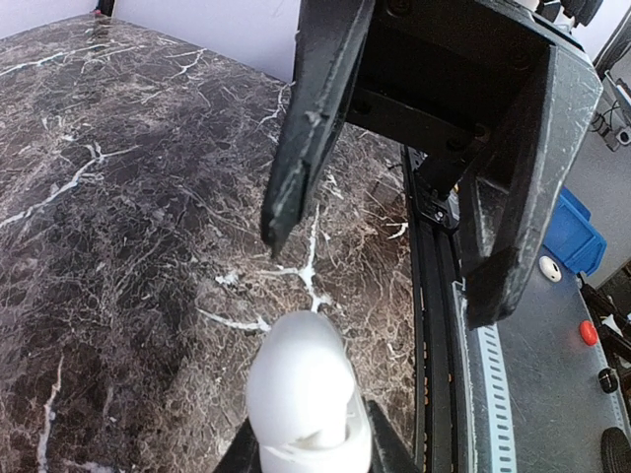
In this image, the depth of point (x=596, y=173) is roughly 0.76 m.
The direct distance between the white slotted strip at pixel (x=493, y=395) and point (x=596, y=173) works out to 0.92 m.
Of the white slotted strip at pixel (x=493, y=395) and the case at pixel (x=298, y=378), nearest the camera position is the case.
The distance from the camera to point (x=525, y=408) is 0.27 m.
